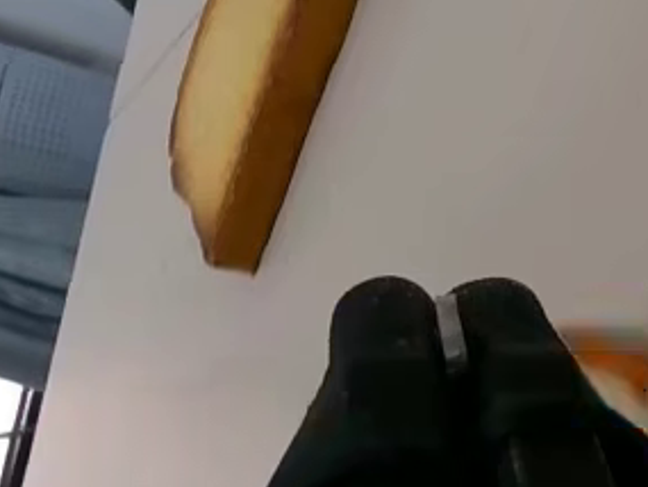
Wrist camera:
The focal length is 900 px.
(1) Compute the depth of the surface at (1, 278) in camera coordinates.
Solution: 131.9 cm
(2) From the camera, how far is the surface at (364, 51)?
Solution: 26.5 cm
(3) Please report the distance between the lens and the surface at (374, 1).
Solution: 26.9 cm
